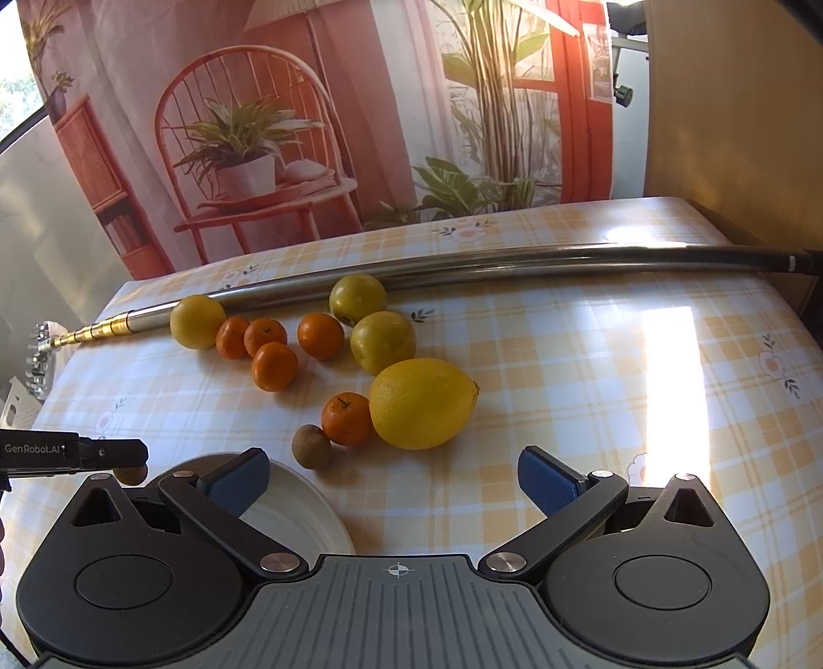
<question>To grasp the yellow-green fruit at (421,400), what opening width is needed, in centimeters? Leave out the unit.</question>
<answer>6.1</answer>
